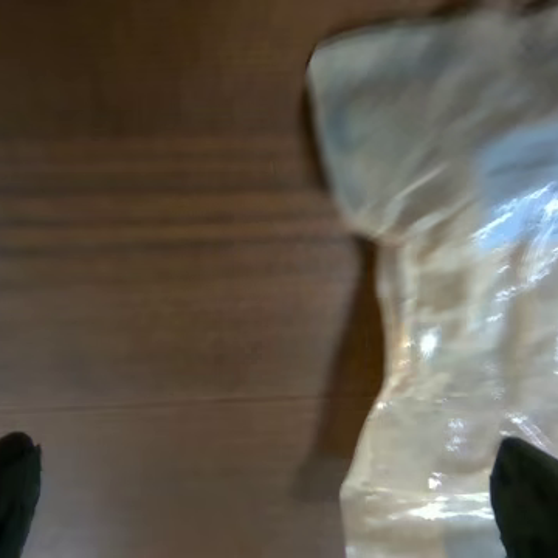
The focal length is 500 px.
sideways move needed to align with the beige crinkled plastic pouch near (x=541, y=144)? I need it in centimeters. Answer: Right: 9.0 cm
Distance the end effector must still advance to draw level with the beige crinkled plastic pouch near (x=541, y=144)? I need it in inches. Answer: Around 3.7 in
